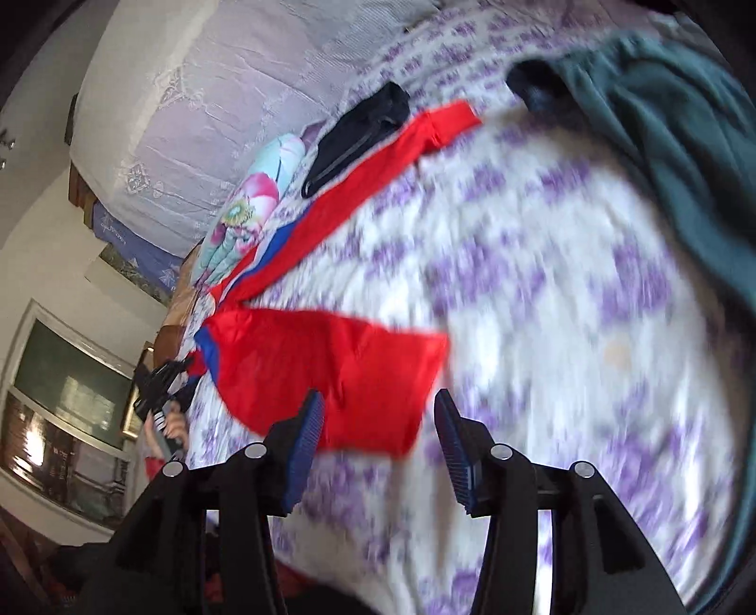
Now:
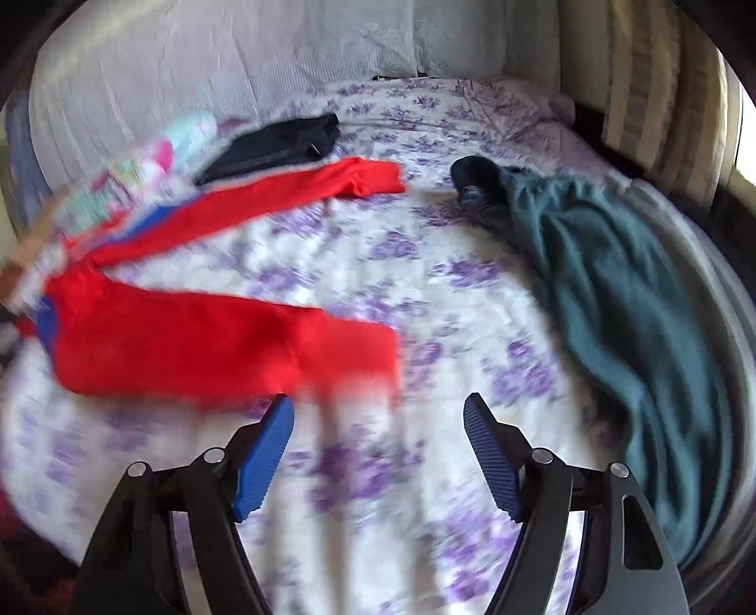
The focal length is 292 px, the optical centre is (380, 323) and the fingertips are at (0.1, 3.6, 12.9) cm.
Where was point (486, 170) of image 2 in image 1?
[538, 68]
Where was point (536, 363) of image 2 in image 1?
[648, 270]
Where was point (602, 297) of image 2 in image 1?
[704, 165]
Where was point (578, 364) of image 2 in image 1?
[697, 260]
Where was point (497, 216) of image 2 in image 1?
[571, 110]
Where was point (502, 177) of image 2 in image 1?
[553, 68]
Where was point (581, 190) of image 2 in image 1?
[632, 47]
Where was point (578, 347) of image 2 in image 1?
[692, 238]
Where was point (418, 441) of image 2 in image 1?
[524, 386]
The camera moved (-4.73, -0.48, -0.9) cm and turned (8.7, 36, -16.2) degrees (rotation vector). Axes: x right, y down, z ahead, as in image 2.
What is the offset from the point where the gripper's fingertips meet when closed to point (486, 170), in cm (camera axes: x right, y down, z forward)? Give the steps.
Same point in image 1: (538, 68)
Lens distortion: too large to triangulate
Depth ≈ 26.4 cm
Right of the camera ≈ 11.3 cm
Down from the camera ≈ -16.2 cm
Offset = (right, down, depth) − fingertips = (11.3, -16.2, 26.4) − (0.1, 3.6, 12.9) = (11.2, -19.8, 13.5) cm
Is that point where the fingertips would close? no
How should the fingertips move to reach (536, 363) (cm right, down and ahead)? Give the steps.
Same point in image 1: (648, 270)
Lens distortion: too large to triangulate
Depth ≈ 16.2 cm
Right of the camera ≈ 9.8 cm
Down from the camera ≈ 2.5 cm
Offset = (right, down, depth) − fingertips = (9.8, 2.5, 16.2) − (0.1, 3.6, 12.9) = (9.7, -1.1, 3.3) cm
Is that point where the fingertips would close? no
